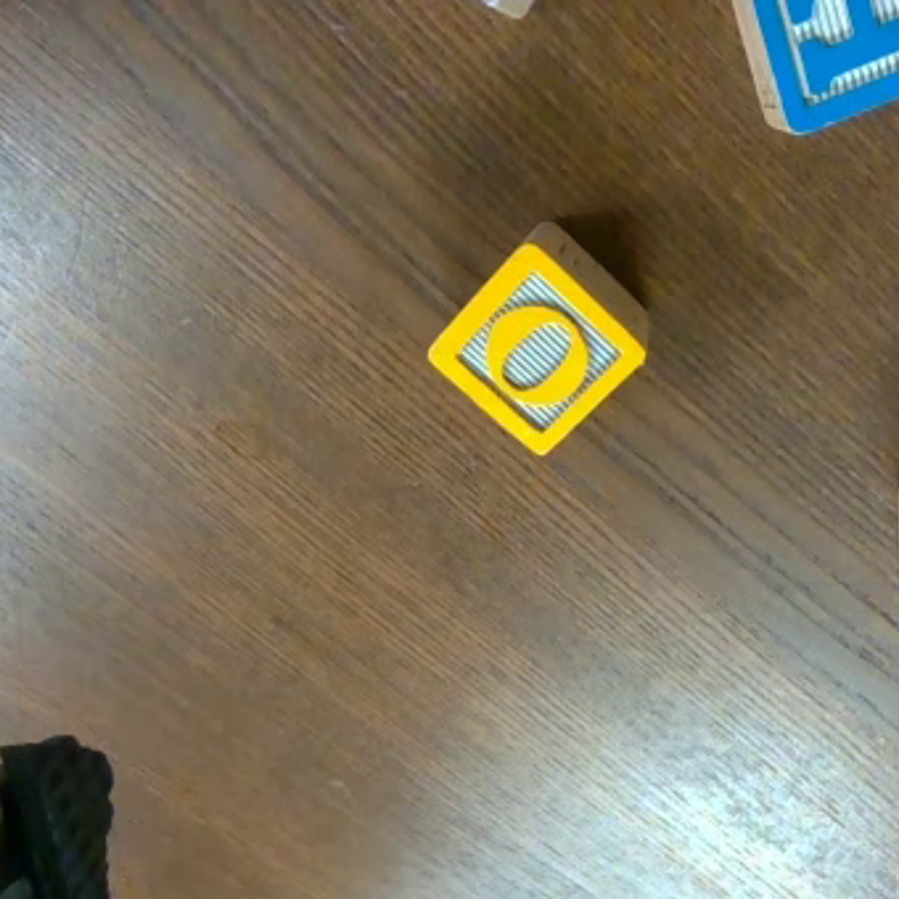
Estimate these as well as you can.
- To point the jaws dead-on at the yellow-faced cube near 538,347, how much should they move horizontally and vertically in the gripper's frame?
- 0.2 cm right, 2.4 cm up
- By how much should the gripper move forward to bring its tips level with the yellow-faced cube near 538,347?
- 8.3 cm
